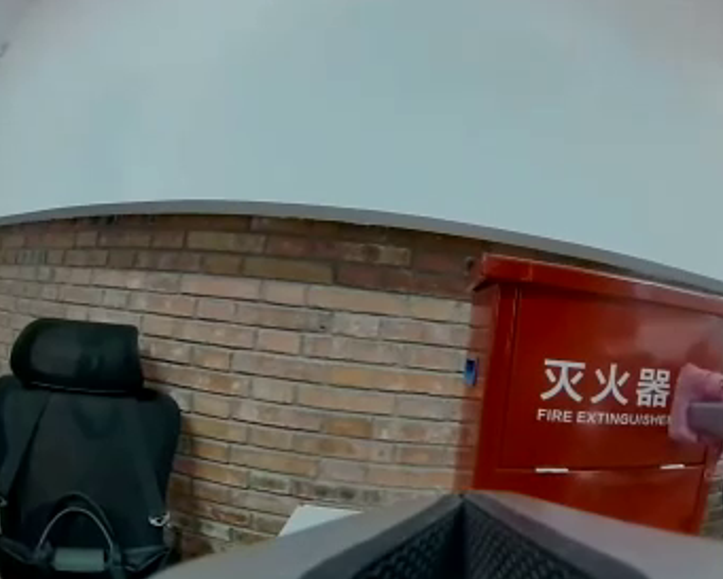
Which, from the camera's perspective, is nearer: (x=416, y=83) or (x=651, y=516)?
(x=651, y=516)

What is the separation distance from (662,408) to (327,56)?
922 mm

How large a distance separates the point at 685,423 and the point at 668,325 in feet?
0.375

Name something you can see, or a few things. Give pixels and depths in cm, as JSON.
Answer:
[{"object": "red fire extinguisher box", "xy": [613, 395], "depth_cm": 25.5}, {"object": "bunched pink cloth", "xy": [688, 387], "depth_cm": 20.4}]

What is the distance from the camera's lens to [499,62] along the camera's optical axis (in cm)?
64.8

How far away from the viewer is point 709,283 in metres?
0.534

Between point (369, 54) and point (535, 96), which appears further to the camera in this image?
point (369, 54)

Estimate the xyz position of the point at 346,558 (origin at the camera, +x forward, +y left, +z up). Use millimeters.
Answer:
(62, 7, -62)

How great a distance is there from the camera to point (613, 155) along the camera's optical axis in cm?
58.2

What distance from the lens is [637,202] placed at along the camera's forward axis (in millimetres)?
560

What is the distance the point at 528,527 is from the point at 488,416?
24.4 cm

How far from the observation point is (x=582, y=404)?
0.863ft

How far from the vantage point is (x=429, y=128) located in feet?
2.128

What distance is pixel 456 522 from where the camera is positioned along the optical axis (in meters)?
0.086

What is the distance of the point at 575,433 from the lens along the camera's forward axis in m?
0.260

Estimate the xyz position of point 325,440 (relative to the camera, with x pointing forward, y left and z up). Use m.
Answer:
(0.738, 0.100, -0.356)

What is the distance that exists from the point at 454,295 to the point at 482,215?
0.213 meters
